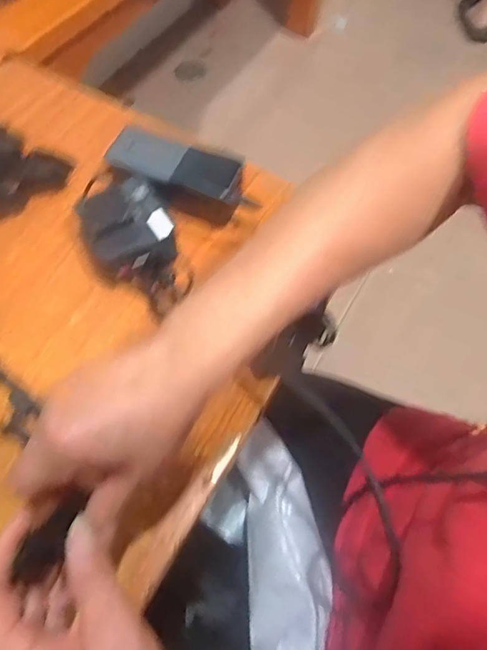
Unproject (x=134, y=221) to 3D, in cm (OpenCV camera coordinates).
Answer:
(-9.7, -9.2, 42.2)

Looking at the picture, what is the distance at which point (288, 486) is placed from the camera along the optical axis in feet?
1.592

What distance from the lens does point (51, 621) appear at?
29.8 cm

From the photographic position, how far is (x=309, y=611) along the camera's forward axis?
1.404ft

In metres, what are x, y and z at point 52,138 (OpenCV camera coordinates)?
(-0.213, -0.208, 0.514)

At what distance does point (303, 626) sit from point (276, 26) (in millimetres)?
1741

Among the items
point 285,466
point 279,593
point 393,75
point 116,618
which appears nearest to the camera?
point 116,618

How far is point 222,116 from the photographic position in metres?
1.619

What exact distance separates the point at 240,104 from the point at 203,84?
0.459ft

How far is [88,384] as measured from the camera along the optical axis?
271 mm

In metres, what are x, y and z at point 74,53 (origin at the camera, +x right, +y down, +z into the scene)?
(-0.288, -0.463, 0.772)

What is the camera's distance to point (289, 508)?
0.476 m

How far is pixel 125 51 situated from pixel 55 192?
122.2cm

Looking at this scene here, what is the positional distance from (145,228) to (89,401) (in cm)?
20.3

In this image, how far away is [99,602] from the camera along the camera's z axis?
0.855 feet

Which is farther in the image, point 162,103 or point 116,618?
point 162,103

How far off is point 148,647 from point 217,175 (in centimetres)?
35.8

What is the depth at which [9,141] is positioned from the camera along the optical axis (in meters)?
0.494

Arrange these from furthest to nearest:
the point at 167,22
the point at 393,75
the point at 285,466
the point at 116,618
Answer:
the point at 393,75 > the point at 167,22 > the point at 285,466 > the point at 116,618

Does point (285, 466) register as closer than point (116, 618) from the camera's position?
No

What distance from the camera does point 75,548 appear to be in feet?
0.890

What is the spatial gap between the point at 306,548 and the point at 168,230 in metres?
0.299

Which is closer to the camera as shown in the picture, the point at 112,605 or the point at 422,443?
the point at 112,605
